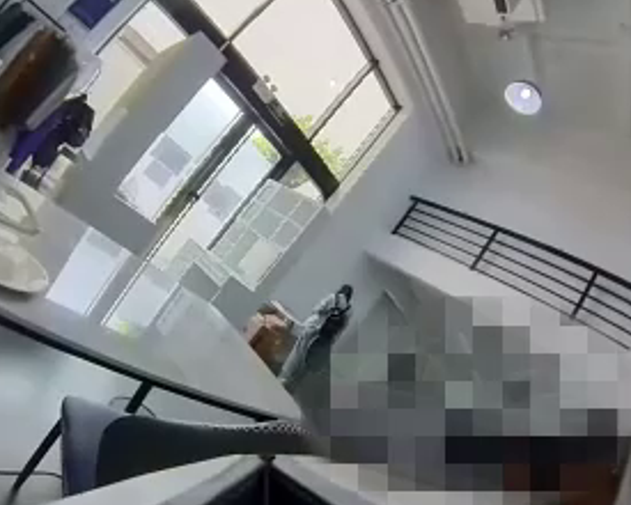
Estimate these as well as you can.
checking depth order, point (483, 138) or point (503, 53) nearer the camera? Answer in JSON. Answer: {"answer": "point (503, 53)"}
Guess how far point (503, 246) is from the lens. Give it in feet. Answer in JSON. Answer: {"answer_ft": 15.8}
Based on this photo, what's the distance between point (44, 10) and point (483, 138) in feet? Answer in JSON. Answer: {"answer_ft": 21.2}
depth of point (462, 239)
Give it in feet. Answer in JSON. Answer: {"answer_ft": 17.2}
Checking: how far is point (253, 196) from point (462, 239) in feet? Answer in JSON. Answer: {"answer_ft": 10.5}
